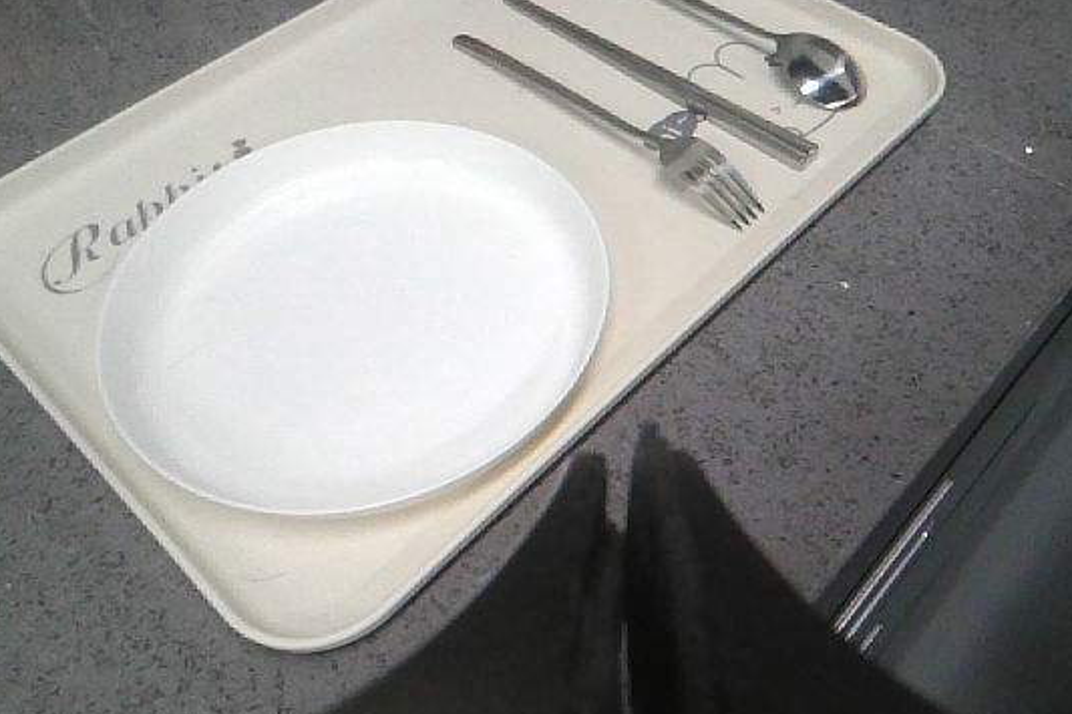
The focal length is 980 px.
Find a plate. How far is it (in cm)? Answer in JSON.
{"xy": [363, 310], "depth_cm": 37.9}
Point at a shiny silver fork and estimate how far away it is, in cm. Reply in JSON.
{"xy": [694, 161], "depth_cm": 41.0}
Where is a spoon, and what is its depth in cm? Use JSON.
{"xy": [809, 61], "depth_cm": 45.7}
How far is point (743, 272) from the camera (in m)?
0.383
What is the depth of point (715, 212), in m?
0.411
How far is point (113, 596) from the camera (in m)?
0.314
